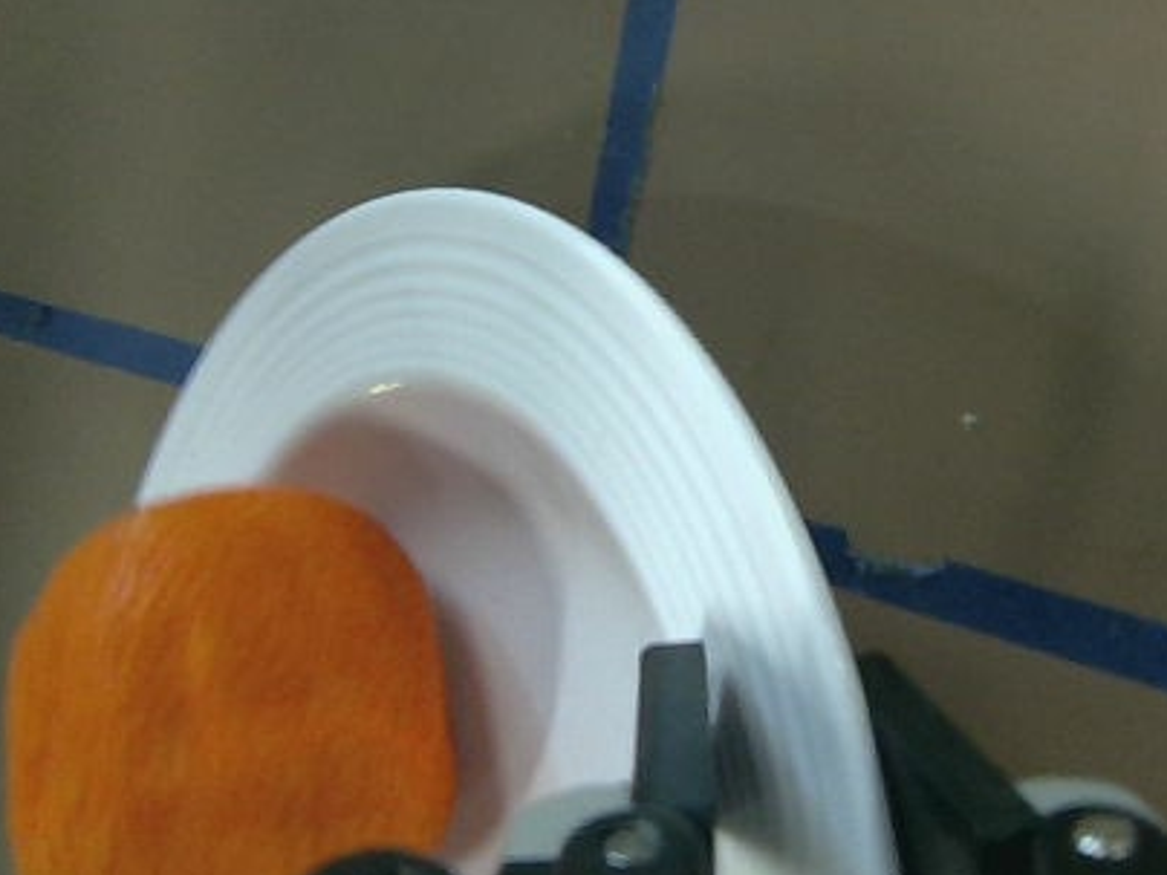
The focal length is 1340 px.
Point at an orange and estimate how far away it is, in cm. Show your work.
Position in the image: (229, 723)
Edges: (10, 738), (443, 686)
Size in pixels = √((443 − 10)² + (738 − 686)²) = 436 px
Physical size ≈ 6.8 cm
Distance from the camera = focal length × physical size / size in pixels = 1340 × 6.8 / 436 = 20.9 cm
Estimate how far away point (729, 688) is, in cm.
14.7
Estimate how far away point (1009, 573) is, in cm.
21.3
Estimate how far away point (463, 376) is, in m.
0.194
